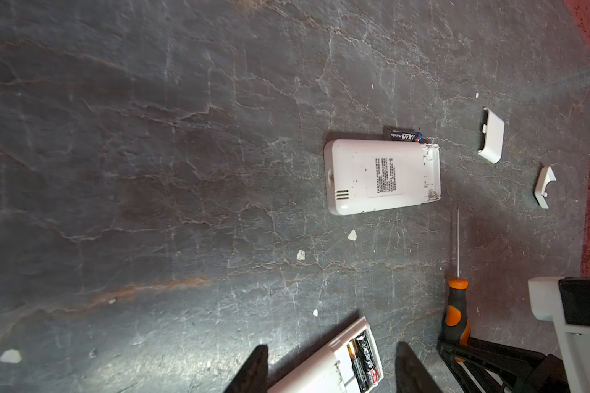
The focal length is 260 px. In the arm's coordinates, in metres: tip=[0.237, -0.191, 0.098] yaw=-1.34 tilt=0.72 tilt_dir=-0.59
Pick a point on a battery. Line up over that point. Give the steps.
Battery: at (414, 137)
Spot straight below the gripper: (253, 294)
Gap right in the picture ~ 0.145 m
Gap up in the picture ~ 0.116 m
Picture right, in the arm's axes = (cos(yaw), sin(yaw)) = (cos(-1.34), sin(-1.34)) = (0.229, -0.973)
Picture up, in the arm's axes = (-sin(yaw), cos(yaw)) = (0.973, 0.229)
Move = gap right * picture right + gap up * picture up = 0.145 * (0.229, -0.973) + 0.116 * (0.973, 0.229) = (0.146, -0.115) m
New position = tip + move = (0.237, -0.191) + (0.146, -0.115) = (0.383, -0.306) m
Length of the move = sqrt(0.146**2 + (-0.115)**2) = 0.186 m
Already lined up (within 0.02 m)? 0.186 >= 0.02, so no
